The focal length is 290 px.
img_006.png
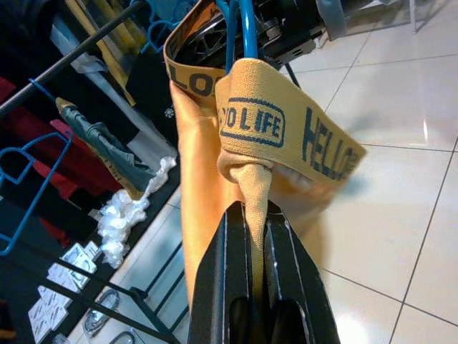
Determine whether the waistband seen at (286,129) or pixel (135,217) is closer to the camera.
The waistband seen at (286,129)
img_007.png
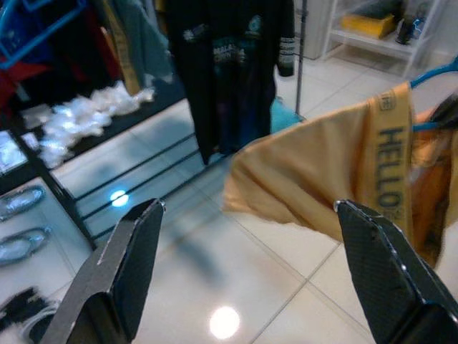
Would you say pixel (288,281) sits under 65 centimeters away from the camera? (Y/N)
N
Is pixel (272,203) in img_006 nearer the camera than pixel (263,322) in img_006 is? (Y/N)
N
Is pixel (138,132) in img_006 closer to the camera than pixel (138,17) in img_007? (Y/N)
N
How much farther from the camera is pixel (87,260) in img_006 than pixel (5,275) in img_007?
45.0 centimeters
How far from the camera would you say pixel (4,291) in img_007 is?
92.0 centimeters
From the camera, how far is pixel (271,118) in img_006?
9.2 centimeters
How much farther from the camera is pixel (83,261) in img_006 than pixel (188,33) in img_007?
59.0 centimeters
